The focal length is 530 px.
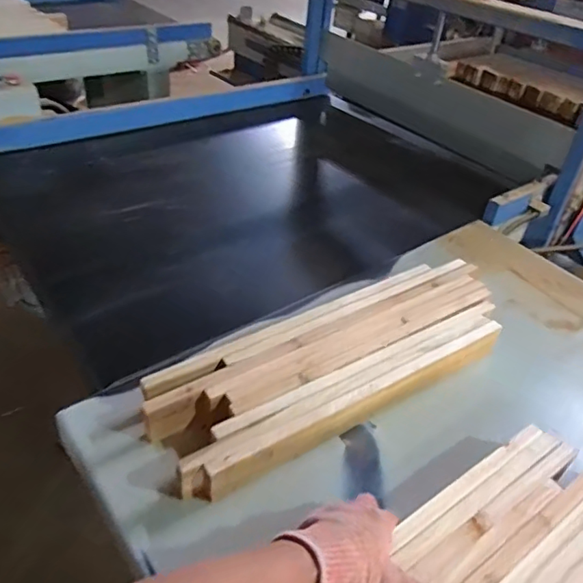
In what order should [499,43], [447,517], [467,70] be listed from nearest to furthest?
1. [447,517]
2. [467,70]
3. [499,43]

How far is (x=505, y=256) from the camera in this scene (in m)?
1.035

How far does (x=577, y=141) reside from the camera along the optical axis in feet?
3.673

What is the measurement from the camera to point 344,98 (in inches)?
69.35

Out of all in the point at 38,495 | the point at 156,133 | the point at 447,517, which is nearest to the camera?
the point at 447,517

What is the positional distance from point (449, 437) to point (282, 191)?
88.5 centimetres

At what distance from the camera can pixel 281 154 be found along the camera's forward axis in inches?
60.92

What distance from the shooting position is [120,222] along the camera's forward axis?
3.488ft

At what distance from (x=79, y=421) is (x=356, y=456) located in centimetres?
35.8

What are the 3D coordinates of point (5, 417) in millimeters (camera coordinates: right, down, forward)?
(-896, 394, 1683)

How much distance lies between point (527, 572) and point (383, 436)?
22.7 centimetres

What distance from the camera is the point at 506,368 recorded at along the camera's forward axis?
2.778 ft

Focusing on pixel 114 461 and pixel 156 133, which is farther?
pixel 156 133

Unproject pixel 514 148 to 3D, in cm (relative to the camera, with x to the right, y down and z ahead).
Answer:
(65.4, -41.8, 152.9)

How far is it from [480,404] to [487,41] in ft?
6.242

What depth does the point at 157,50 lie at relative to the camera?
2.051 m

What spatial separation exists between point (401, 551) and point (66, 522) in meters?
1.266

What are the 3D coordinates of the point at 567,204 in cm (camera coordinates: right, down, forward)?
(63.4, -20.1, 120.3)

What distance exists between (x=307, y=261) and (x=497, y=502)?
590 millimetres

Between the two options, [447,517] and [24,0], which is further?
[24,0]

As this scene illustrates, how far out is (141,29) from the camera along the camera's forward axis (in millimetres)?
1953

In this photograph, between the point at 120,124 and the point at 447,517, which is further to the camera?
the point at 120,124

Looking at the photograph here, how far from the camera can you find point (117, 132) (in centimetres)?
134.8
